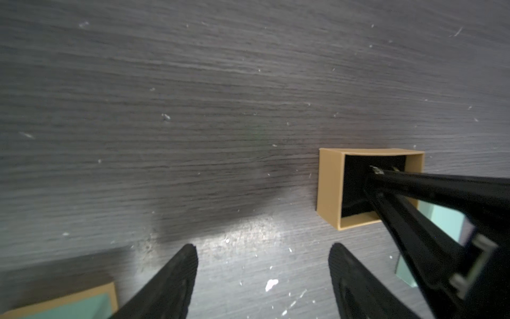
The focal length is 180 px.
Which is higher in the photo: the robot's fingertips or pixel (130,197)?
pixel (130,197)

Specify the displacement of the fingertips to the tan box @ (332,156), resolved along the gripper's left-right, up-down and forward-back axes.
5.0 cm right, 3.1 cm up and 4.7 cm forward

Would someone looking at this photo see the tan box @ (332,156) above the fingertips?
yes

